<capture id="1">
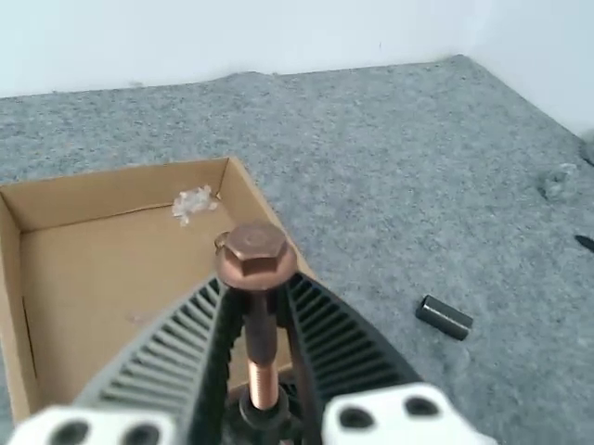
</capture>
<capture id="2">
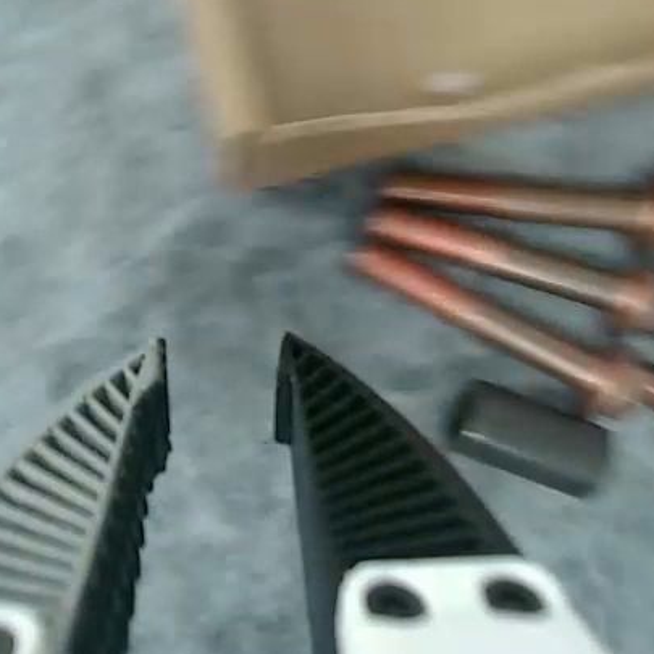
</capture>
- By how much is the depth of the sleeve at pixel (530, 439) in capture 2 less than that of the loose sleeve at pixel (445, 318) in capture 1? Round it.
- 12 cm
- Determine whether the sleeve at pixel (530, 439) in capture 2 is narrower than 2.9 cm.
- Yes
